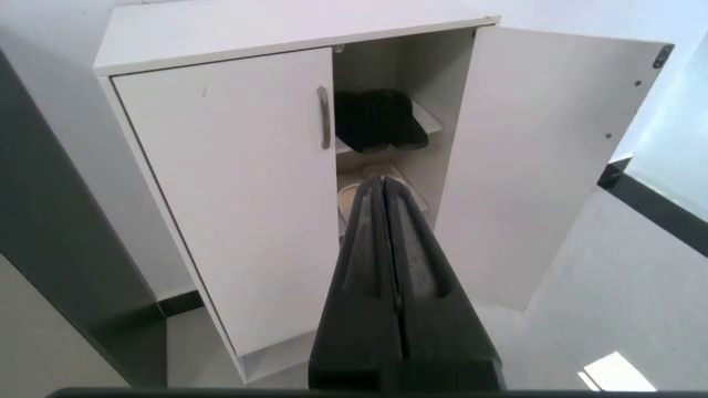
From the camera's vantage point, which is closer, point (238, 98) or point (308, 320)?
point (238, 98)

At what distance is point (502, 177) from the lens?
60.6 centimetres

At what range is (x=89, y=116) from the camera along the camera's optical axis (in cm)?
59.6

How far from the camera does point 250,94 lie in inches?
15.75

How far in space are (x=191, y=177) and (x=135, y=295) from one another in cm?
48.1

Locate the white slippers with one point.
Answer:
[346, 197]

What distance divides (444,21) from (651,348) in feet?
3.159

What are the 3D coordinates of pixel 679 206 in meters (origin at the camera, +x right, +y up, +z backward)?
(1.154, 0.002, -1.275)

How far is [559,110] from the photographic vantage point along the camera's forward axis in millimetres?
504

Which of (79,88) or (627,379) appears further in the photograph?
(627,379)

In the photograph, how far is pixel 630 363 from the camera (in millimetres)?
871

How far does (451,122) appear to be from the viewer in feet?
1.888

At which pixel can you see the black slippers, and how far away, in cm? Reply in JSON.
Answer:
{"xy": [379, 118], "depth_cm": 60.9}

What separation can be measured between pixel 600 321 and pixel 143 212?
1119 mm

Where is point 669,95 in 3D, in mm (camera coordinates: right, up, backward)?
(1092, 380, -1243)

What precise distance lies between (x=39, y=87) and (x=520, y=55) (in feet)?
2.266

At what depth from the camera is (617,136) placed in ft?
1.646

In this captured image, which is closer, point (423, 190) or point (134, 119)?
point (134, 119)

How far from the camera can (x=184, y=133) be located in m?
0.397
